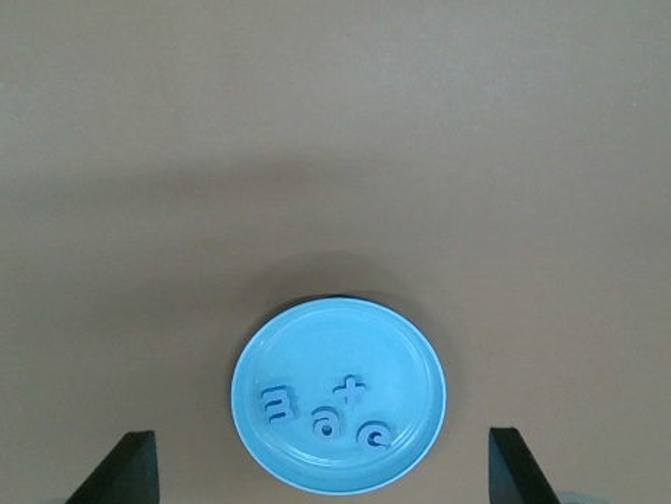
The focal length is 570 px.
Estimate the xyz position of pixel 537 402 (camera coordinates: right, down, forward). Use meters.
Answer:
(0.197, 0.147, 0.543)

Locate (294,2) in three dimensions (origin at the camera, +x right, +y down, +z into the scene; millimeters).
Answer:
(-34, -208, 463)

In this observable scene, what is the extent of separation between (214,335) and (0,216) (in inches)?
8.54

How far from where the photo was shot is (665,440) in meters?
0.551

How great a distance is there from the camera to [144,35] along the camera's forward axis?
0.472 metres

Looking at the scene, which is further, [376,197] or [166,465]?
[166,465]

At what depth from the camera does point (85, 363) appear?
1.779ft

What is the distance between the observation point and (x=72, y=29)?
472 mm

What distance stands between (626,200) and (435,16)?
23.6 centimetres

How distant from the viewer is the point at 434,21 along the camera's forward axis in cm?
46.4

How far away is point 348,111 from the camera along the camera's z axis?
1.584 feet

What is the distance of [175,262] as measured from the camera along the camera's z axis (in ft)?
1.699

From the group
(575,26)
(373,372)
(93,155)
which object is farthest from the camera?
(373,372)

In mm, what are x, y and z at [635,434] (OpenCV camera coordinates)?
(298, 182, 549)

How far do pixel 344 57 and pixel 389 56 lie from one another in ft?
0.126

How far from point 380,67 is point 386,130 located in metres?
0.053

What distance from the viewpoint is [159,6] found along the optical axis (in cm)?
46.6

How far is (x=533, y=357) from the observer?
533 mm

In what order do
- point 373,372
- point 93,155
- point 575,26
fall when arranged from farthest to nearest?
point 373,372, point 93,155, point 575,26

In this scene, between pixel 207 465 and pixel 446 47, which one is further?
pixel 207 465

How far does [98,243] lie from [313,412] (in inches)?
9.93

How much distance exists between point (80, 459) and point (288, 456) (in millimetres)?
206

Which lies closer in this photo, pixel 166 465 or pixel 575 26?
pixel 575 26
